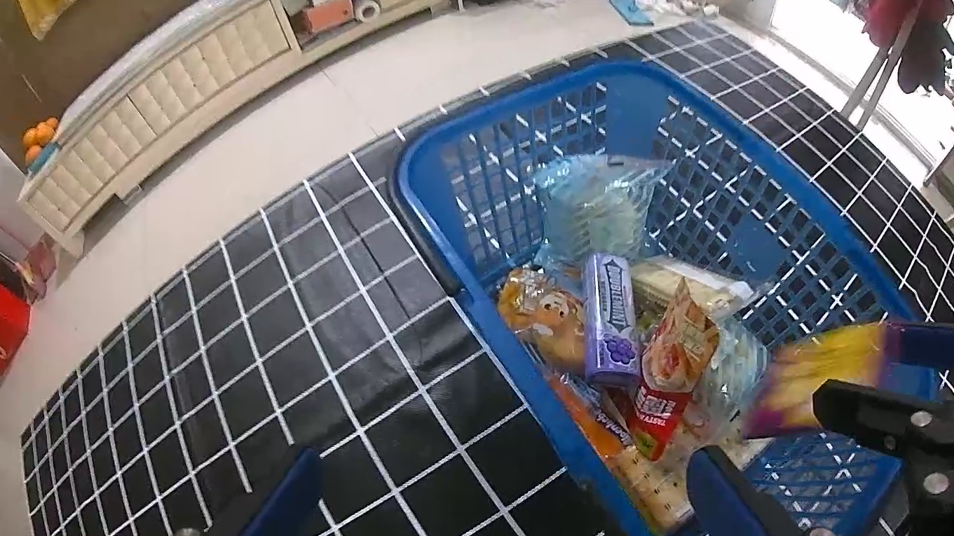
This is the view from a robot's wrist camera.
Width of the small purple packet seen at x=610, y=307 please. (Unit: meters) 0.028 meters.
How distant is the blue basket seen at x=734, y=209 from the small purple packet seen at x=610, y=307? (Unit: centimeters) 10.2 centimeters.
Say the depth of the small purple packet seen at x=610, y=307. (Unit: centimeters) 23.3 centimeters.
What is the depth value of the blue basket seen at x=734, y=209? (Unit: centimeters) 22.8 centimeters.
